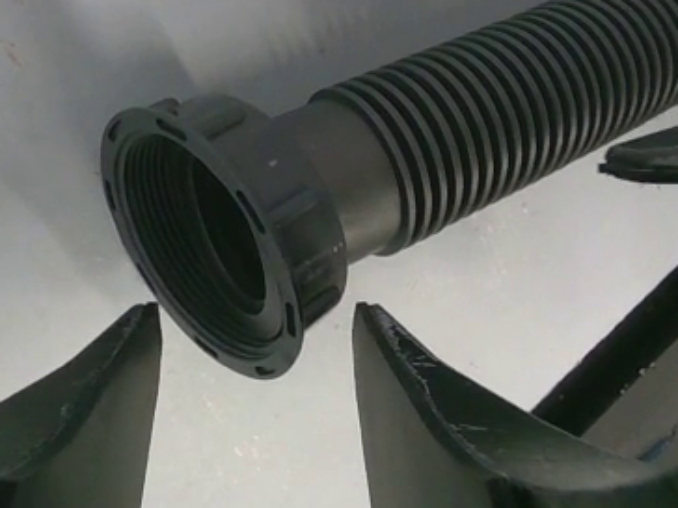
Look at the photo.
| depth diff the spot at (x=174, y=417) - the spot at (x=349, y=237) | 6 cm |
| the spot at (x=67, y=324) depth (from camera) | 19 cm |
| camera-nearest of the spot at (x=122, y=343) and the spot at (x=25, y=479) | The spot at (x=25, y=479) |
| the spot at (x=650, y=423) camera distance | 39 cm |
